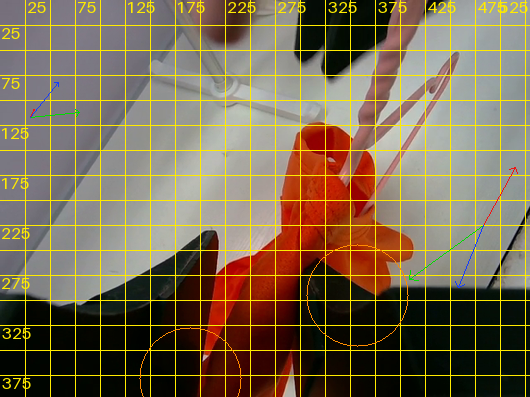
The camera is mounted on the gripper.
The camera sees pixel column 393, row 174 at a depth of 48.7 cm.
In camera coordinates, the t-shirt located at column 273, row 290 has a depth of 11.0 cm.
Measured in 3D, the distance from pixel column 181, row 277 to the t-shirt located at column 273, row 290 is 3.3 cm.
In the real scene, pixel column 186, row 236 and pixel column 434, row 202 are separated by 39.4 cm, point to point.
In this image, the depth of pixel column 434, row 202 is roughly 46.1 cm.
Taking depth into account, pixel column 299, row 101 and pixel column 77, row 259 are 50.7 cm apart.
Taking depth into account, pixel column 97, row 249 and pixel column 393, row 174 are 53.9 cm apart.
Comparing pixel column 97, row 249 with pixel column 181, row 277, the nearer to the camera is pixel column 181, row 277.
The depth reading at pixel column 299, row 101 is 54.3 cm.
